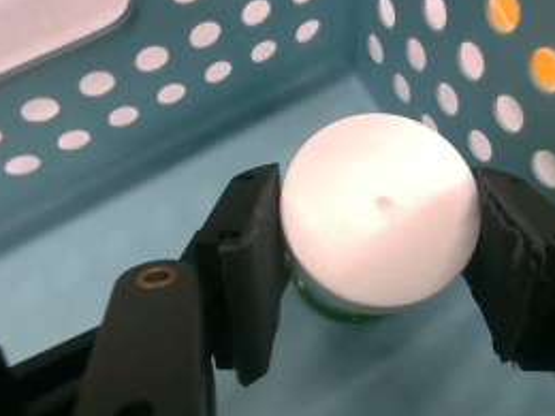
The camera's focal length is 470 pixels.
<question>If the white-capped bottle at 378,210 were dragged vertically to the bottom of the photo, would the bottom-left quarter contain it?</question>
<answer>No</answer>
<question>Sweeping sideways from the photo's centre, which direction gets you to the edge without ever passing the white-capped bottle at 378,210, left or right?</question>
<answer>Left</answer>
